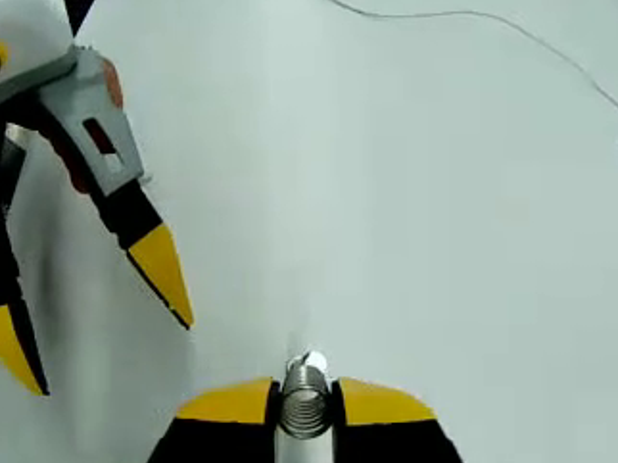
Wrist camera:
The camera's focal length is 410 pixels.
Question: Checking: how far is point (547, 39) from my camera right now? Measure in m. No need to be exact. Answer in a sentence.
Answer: The distance from the camera to point (547, 39) is 0.40 metres.

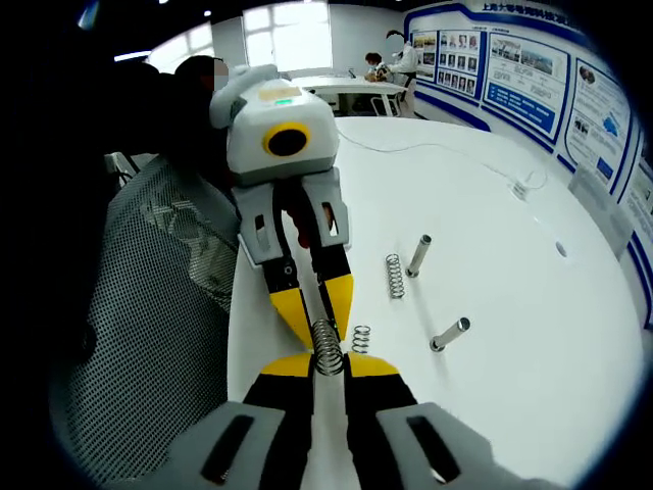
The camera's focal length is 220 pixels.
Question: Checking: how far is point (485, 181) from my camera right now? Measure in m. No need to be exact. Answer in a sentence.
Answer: The distance from the camera to point (485, 181) is 0.38 metres.

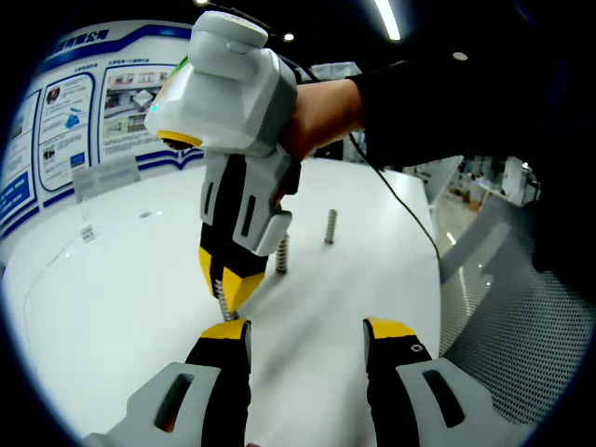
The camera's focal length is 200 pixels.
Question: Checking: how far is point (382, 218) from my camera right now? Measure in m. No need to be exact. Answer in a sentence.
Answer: The distance from the camera to point (382, 218) is 0.46 metres.

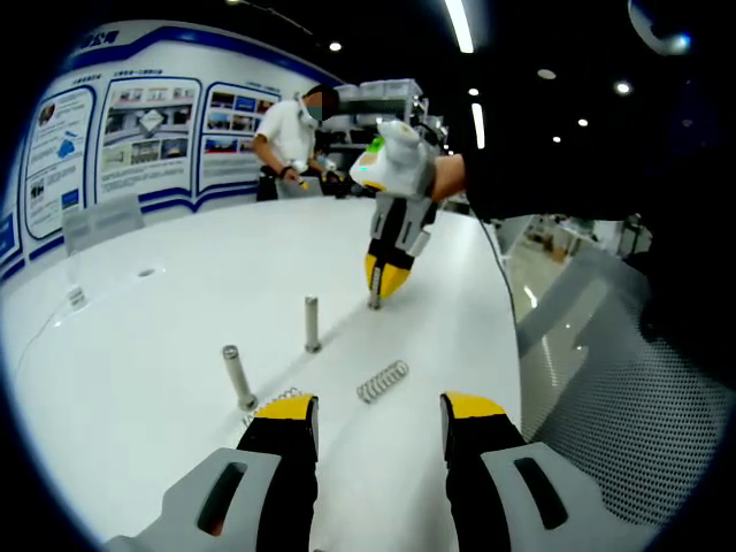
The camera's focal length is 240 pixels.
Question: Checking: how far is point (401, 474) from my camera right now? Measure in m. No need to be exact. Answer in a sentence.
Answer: The distance from the camera to point (401, 474) is 0.12 metres.

